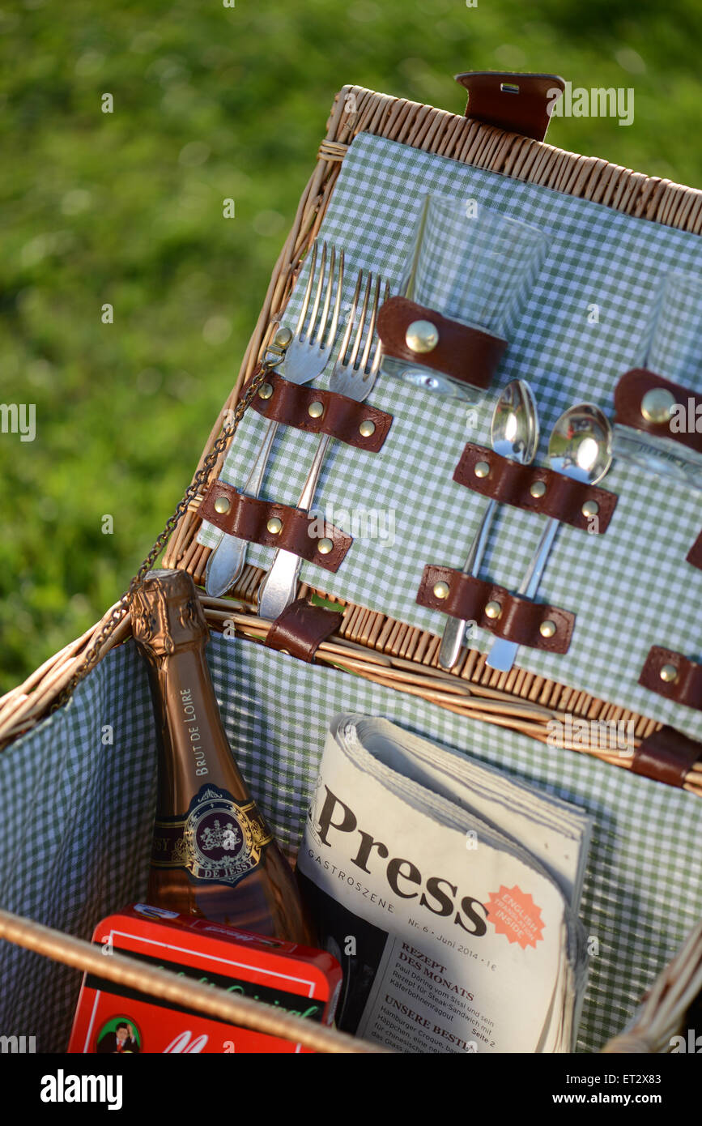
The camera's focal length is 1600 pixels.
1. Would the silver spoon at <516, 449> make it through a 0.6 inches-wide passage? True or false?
false
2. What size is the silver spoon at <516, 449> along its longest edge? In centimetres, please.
I make the silver spoon at <516, 449> about 16.5 centimetres.
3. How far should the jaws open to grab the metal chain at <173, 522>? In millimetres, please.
It measures about 4 millimetres.
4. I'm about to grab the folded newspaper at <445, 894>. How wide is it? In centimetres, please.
Probably around 15.4 centimetres.
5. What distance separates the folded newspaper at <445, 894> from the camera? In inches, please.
The camera is 33.9 inches from the folded newspaper at <445, 894>.
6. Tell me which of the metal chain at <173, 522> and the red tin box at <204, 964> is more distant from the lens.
That's the metal chain.
